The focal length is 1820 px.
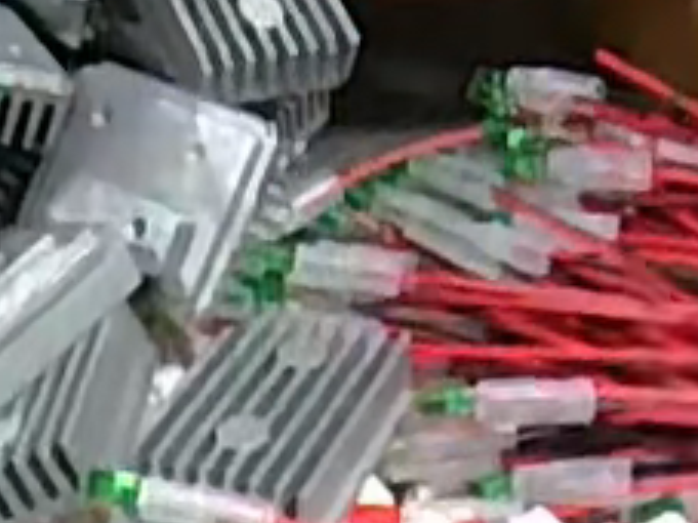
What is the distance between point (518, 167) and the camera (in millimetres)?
337

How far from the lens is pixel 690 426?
30.5cm

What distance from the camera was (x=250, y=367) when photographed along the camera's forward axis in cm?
29.1

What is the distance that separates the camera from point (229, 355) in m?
0.293

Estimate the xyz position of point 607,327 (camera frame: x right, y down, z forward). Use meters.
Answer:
(0.044, 0.011, 0.315)

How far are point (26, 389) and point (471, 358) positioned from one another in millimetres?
80

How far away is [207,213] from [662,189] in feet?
0.299

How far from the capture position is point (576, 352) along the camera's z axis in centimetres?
31.3

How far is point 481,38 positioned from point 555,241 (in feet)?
0.298

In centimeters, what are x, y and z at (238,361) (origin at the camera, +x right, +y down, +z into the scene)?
(-1.8, 1.6, 29.2)

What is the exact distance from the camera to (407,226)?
0.327 m

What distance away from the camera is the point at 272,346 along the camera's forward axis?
29.6 centimetres

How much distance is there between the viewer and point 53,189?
0.313m

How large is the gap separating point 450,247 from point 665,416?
48 mm

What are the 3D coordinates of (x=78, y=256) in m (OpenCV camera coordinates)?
(-0.043, -0.001, 0.286)

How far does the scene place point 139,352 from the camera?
28.9cm

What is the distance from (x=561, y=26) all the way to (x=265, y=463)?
0.166 metres

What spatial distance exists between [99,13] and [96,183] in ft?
0.142
